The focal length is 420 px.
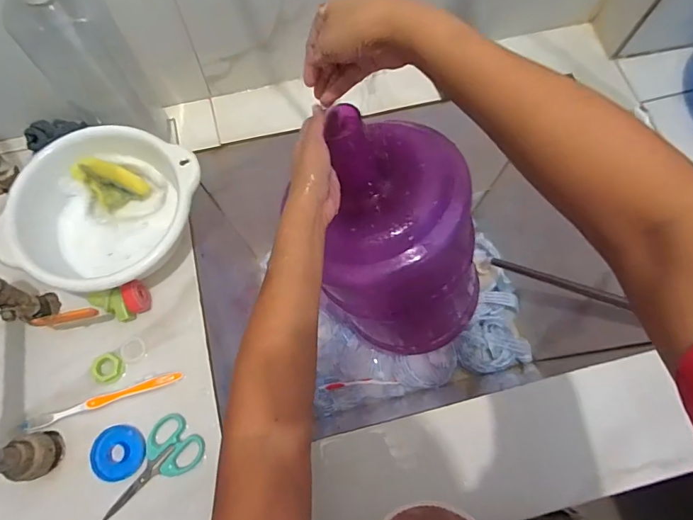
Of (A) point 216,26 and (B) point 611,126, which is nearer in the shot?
(B) point 611,126

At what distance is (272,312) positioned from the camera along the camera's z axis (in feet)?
1.171

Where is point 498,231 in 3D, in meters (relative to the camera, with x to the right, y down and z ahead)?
(0.342, -0.062, 0.979)

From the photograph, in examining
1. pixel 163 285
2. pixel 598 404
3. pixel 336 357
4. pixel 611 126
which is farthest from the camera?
pixel 336 357

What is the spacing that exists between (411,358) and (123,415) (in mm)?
550

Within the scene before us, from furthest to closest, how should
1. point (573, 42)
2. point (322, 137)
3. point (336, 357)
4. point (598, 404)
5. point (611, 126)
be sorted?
point (336, 357), point (573, 42), point (598, 404), point (322, 137), point (611, 126)

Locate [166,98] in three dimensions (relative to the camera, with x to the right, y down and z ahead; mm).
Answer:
(-261, -231, 606)

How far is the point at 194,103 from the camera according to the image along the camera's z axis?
0.619m

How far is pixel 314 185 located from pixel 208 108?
0.986 ft

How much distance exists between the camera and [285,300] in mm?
368

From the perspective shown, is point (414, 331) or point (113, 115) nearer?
point (113, 115)

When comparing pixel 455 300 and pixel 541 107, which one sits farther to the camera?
pixel 455 300

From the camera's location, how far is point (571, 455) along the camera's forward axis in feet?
1.533

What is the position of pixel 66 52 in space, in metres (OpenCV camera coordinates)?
(-0.301, -0.222, 0.447)

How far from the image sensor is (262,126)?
0.608 m

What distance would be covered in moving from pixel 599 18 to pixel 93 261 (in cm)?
80.3

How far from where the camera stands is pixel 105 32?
1.482ft

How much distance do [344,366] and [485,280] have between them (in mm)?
357

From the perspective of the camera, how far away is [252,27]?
1.792 feet

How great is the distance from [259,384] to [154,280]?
27.3 cm

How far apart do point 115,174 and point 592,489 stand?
0.659 m

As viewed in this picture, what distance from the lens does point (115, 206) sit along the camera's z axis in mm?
545

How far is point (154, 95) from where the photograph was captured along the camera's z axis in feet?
1.805
